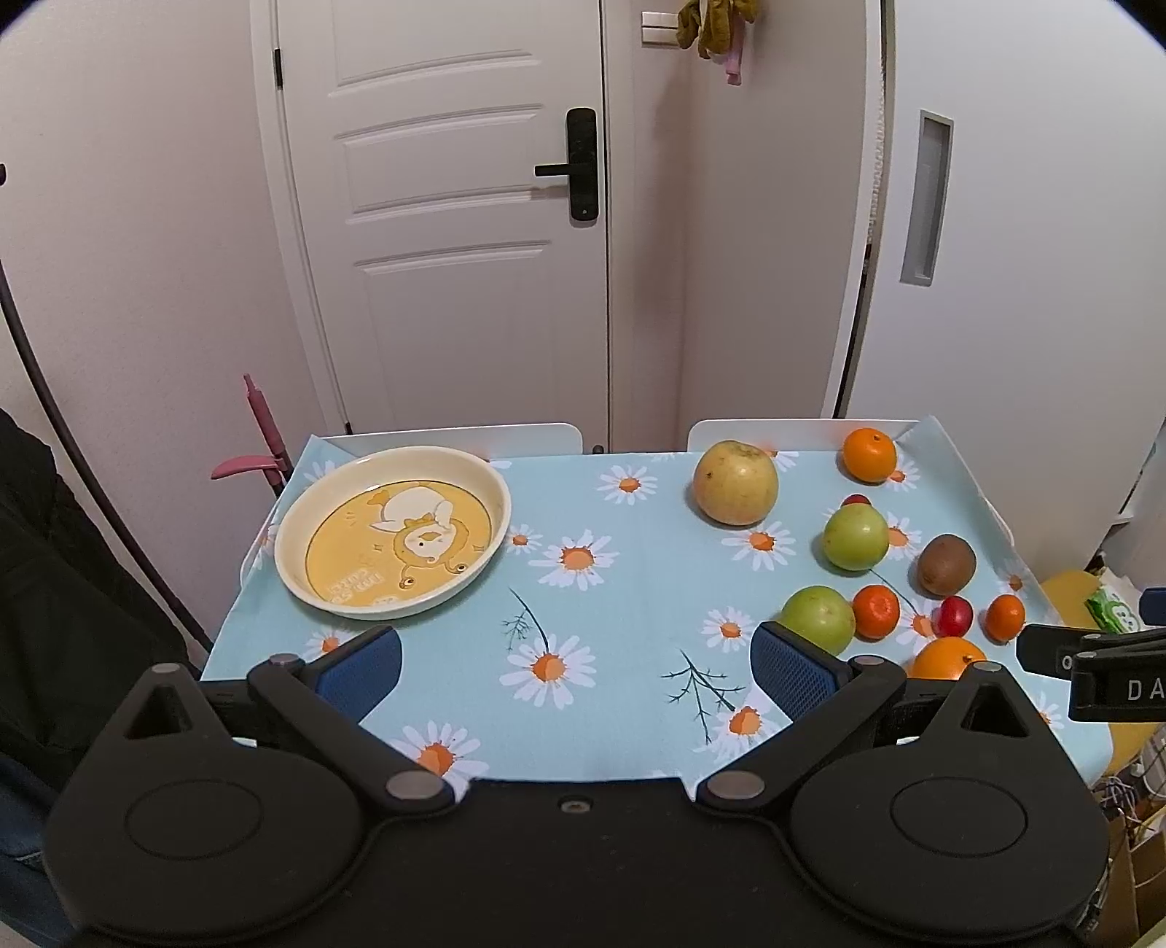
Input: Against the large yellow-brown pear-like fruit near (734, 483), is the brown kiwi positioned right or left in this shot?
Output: Right.
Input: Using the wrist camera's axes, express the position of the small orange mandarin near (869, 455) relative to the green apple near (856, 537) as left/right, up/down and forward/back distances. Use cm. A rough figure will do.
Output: Right: 7 centimetres, then up: 7 centimetres, then forward: 10 centimetres.
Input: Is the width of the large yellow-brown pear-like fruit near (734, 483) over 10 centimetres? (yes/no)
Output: No.
